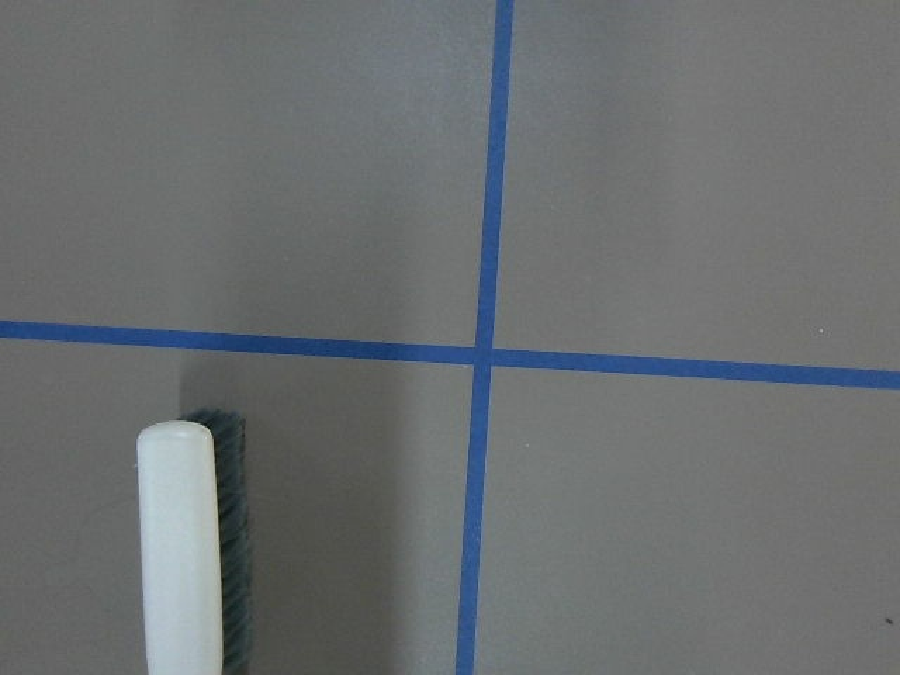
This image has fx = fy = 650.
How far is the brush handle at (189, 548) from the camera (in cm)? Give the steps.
Actual size ≈ 3.7 cm
Edges: (141, 550), (218, 547)
Apparent size = √((218 - 141)² + (550 - 547)²) = 77 px
Distance = focal length × actual size / apparent size = 650 × 3.7 / 77 = 31.2 cm
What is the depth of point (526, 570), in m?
0.365
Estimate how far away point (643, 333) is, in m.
0.363
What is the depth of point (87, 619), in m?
0.375
